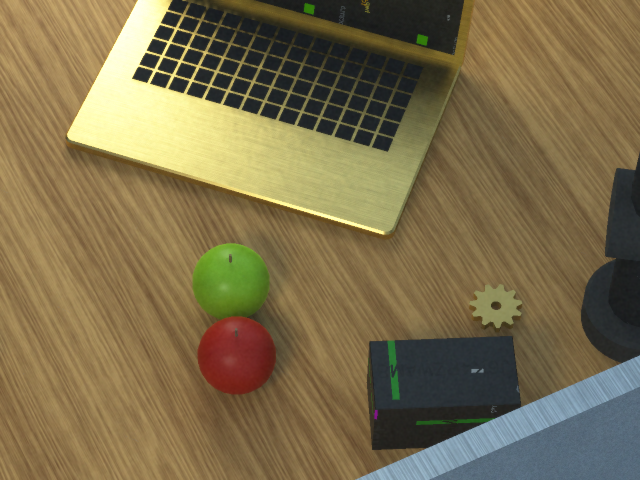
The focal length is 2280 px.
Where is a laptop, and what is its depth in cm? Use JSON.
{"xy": [281, 100], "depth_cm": 220.9}
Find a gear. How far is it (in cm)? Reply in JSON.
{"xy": [492, 315], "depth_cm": 207.3}
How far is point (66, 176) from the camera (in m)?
2.167
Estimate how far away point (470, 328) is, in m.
2.074
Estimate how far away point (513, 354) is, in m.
1.976
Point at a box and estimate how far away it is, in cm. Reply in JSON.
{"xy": [438, 388], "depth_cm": 195.4}
